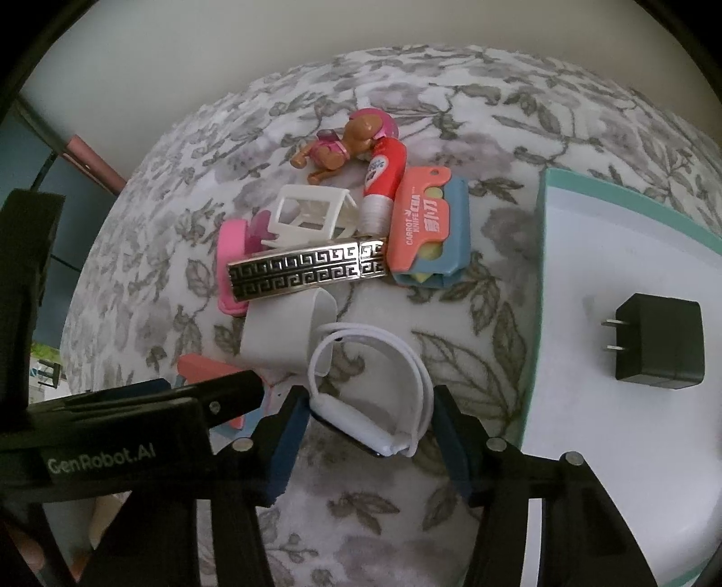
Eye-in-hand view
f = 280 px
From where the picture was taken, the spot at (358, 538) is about 0.110 m away.
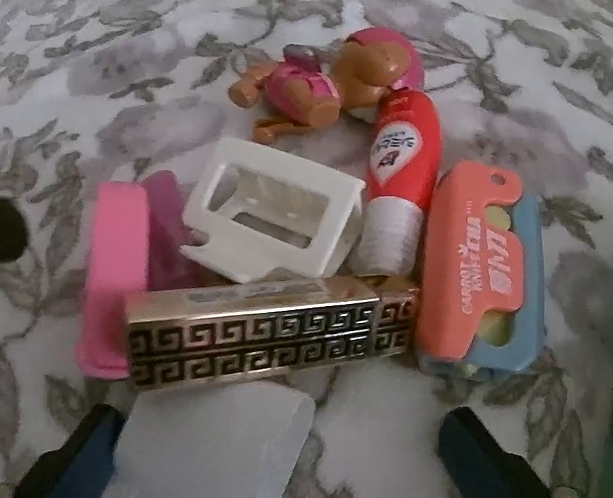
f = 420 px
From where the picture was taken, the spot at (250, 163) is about 0.129 m away.
